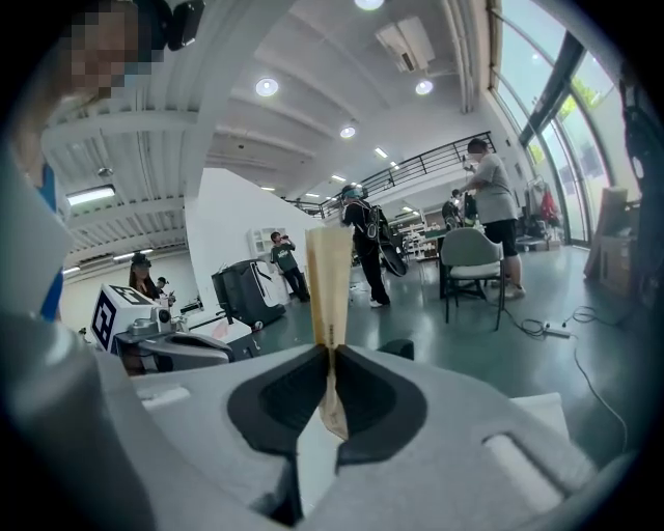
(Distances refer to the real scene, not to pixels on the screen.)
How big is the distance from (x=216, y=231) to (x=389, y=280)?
12.479 ft

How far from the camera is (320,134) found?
530.6cm

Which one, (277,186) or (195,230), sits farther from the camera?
(277,186)

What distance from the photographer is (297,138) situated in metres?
5.279

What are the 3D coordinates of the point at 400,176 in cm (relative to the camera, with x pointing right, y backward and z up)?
(264.8, -538.0, 357.3)

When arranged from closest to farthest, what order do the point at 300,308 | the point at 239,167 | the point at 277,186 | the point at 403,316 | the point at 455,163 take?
1. the point at 403,316
2. the point at 300,308
3. the point at 455,163
4. the point at 239,167
5. the point at 277,186

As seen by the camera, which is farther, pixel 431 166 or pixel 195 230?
pixel 431 166

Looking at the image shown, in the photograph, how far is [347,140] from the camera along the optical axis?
573.7 centimetres

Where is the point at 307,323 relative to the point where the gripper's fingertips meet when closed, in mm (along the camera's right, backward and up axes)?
(-348, -1943, -707)

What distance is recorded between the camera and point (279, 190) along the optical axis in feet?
25.013

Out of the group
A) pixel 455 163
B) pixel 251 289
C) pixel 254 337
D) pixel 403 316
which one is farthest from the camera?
pixel 455 163

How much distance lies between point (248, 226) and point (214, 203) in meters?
0.930

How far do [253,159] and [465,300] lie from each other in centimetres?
817.9

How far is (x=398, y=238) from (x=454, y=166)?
129.50 inches

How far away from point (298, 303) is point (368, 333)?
212.2 cm

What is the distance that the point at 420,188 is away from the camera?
4722mm

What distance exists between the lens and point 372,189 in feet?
21.045

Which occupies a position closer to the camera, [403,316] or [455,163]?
[403,316]

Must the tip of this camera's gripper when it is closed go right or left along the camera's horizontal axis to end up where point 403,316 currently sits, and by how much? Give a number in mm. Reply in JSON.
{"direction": "right", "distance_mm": 752}

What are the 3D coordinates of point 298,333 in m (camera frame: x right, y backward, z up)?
(-0.428, -1.785, -0.800)

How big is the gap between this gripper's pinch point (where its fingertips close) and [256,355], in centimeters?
108.2

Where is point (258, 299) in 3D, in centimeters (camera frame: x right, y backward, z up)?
(-113.3, -221.4, -48.3)

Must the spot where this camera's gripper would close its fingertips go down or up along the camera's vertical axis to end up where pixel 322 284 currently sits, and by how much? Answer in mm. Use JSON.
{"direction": "up", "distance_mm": 43}

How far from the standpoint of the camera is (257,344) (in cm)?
165.1

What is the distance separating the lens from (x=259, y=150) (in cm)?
521.7

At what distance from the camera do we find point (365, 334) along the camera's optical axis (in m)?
1.446

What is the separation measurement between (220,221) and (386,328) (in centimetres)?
361.3
